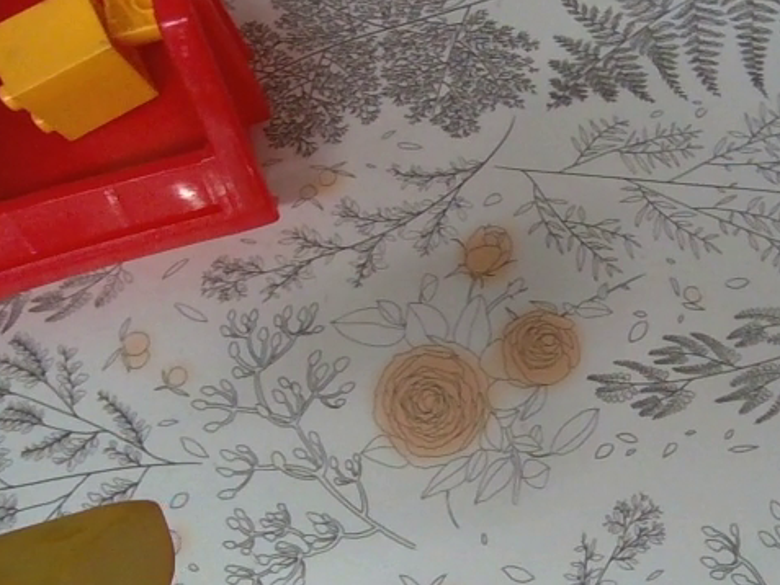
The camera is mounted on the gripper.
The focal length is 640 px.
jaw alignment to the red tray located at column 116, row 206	Left: 4 in and up: 0 in
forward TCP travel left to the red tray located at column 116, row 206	5 in
